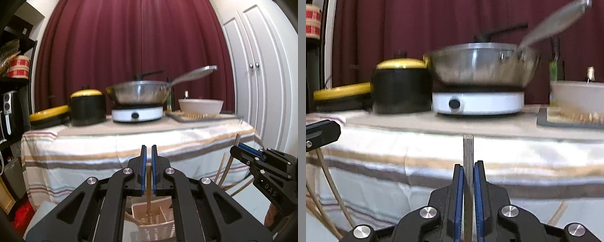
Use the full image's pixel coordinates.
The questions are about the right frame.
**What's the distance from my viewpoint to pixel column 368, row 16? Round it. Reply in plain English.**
From the viewpoint of this photo, pixel column 368, row 16 is 102 centimetres away.

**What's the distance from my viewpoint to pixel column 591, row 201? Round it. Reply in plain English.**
From the viewpoint of this photo, pixel column 591, row 201 is 28 centimetres away.

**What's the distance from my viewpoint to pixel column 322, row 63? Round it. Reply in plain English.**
From the viewpoint of this photo, pixel column 322, row 63 is 95 centimetres away.

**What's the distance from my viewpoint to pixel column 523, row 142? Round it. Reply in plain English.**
From the viewpoint of this photo, pixel column 523, row 142 is 39 centimetres away.

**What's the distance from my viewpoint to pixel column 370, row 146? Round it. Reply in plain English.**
From the viewpoint of this photo, pixel column 370, row 146 is 48 centimetres away.

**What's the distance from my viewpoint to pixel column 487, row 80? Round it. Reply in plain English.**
From the viewpoint of this photo, pixel column 487, row 80 is 47 centimetres away.

